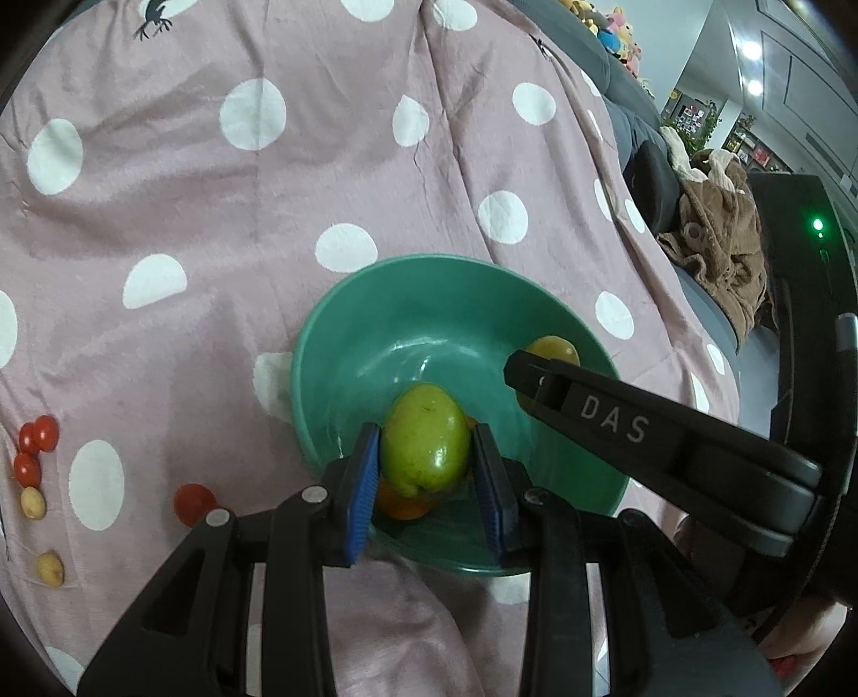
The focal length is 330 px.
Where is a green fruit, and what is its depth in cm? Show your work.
Location: (424, 434)
Edge pixels: (381, 437), (469, 444)
Apparent span = √((469 − 381)² + (444 − 437)²) = 88 px
Actual span ≈ 2.9 cm
Depth = focal length × actual span ÷ apparent span = 330 × 2.9 ÷ 88 = 10.9 cm
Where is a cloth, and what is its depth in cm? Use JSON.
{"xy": [194, 177], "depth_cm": 20.1}
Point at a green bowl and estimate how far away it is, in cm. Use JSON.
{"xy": [427, 318], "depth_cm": 25.1}
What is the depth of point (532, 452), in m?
0.23
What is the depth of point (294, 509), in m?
0.07
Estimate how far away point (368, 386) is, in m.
0.23
